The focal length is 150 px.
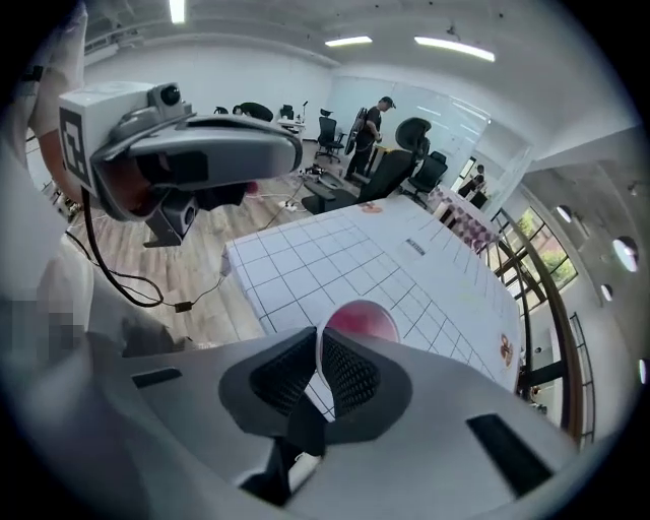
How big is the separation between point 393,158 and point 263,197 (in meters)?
1.761

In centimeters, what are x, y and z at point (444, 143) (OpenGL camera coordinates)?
(254.9, 231.0, -224.5)

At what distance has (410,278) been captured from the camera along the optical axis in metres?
0.431

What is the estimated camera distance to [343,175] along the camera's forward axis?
3.068 m

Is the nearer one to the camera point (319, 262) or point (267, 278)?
point (267, 278)

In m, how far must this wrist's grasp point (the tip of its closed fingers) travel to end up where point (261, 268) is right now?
0.284

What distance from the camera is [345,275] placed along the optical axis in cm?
39.3

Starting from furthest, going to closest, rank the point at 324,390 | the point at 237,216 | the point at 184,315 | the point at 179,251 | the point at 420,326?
the point at 237,216
the point at 179,251
the point at 184,315
the point at 420,326
the point at 324,390

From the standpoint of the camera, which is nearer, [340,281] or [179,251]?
[340,281]

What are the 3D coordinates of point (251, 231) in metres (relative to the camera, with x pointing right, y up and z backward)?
(-0.717, 0.250, -1.497)

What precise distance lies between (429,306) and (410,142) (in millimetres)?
761

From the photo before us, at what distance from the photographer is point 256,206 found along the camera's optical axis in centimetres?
177.5

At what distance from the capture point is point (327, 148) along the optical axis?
3.543 m

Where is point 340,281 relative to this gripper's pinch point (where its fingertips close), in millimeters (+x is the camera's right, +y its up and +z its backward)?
(56, -13, -270)

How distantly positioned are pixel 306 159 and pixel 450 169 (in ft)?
10.549

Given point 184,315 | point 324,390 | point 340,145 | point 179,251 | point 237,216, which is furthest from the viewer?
point 340,145

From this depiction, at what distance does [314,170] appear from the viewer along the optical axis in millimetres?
2411

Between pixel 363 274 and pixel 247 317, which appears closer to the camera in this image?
pixel 363 274

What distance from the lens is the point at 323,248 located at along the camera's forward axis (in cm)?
44.0

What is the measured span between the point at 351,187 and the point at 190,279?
2831 mm

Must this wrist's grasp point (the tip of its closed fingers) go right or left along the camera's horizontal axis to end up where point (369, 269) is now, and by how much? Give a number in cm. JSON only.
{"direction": "right", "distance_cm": 14.3}

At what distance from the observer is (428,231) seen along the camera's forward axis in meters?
0.660

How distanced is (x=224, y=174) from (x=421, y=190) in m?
3.400

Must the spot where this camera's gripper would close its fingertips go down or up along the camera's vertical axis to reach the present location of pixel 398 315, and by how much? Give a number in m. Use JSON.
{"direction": "down", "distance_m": 0.096}

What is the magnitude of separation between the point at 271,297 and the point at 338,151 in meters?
5.112

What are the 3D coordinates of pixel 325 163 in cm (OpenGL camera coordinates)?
(11.0, 224.8, -341.9)

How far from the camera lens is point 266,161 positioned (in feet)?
0.264
